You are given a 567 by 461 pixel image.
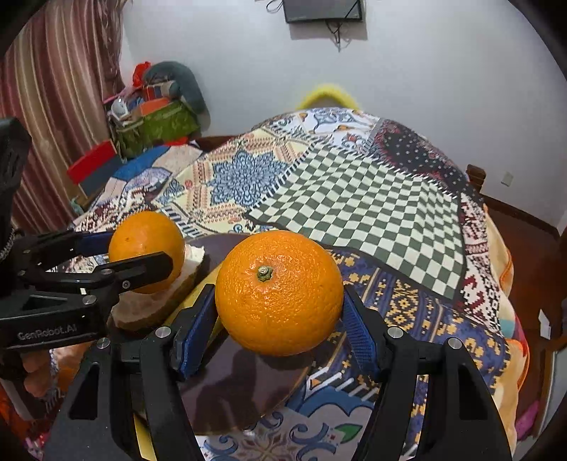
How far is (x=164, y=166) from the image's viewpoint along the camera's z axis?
0.802 m

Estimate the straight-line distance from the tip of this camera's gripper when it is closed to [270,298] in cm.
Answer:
4.4

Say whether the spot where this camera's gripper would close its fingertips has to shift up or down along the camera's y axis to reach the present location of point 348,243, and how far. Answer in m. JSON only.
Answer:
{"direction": "up", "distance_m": 0.029}

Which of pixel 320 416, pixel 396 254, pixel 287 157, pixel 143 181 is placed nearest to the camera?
pixel 320 416

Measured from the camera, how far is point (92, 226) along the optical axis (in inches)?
11.38

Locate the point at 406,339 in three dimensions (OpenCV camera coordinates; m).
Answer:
(0.048, 0.039, 0.065)

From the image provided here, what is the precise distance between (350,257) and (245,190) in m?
0.181

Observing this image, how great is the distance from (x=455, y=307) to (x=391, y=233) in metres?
0.107

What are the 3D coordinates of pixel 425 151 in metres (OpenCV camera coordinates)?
(0.277, -0.156, 0.319)

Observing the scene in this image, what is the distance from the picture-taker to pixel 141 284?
0.108 m

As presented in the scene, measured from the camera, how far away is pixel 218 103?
1.306m

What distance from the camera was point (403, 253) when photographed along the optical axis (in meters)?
0.191

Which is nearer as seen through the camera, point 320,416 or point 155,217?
point 320,416

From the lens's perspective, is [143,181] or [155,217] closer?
[155,217]

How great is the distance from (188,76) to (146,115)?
389 mm

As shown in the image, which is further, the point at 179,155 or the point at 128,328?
the point at 179,155

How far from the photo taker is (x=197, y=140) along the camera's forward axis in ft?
2.842

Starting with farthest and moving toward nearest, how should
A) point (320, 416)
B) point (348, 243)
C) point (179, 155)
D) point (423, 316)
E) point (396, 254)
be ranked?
point (179, 155), point (348, 243), point (396, 254), point (423, 316), point (320, 416)

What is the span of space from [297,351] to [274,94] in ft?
4.563

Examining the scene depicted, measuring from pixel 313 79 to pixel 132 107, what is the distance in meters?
1.300

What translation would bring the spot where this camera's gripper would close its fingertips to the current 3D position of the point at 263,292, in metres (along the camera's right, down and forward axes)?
(-0.007, -0.013, -0.040)

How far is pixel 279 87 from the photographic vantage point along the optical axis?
109.5 cm

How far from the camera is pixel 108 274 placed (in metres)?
0.087

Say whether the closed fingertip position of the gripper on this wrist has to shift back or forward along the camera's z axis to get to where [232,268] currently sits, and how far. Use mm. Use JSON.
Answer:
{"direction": "back", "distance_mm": 29}

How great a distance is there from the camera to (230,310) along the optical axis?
0.090 metres

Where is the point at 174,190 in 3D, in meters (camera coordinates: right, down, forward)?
(-0.170, -0.075, 0.329)

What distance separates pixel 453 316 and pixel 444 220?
5.85 inches
